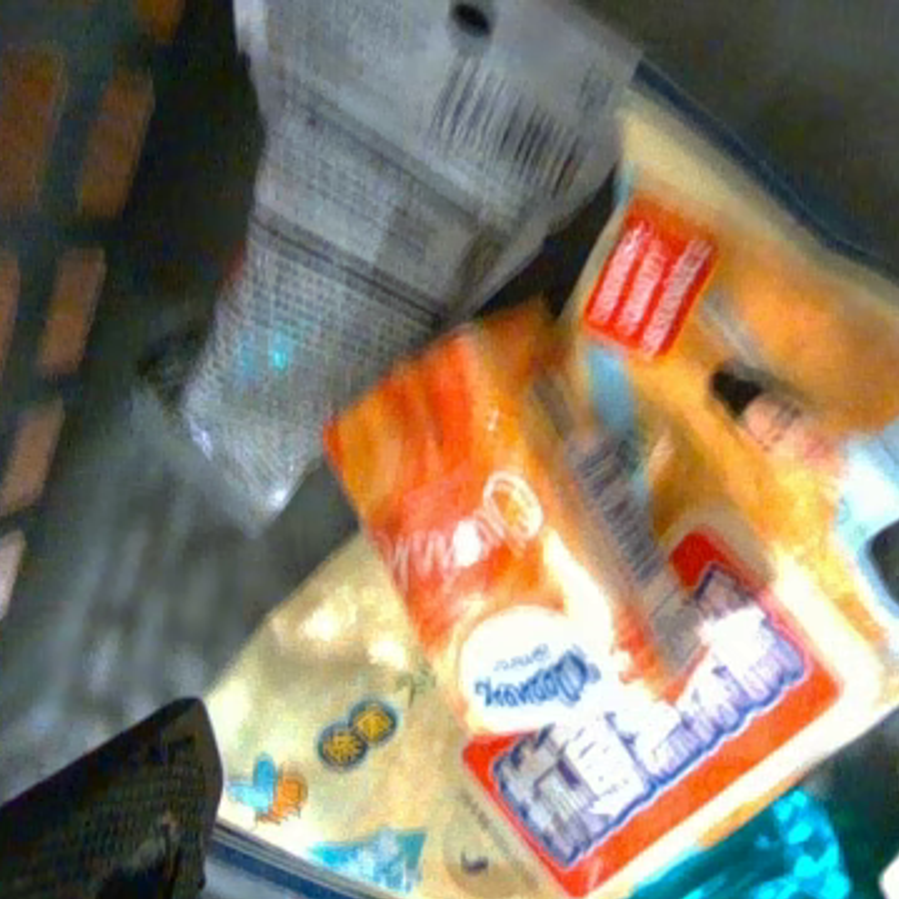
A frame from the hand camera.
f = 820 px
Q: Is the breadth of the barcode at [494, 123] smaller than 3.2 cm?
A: Yes
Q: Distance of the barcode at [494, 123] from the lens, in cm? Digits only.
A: 15.9
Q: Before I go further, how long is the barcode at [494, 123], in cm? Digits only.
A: 3.1
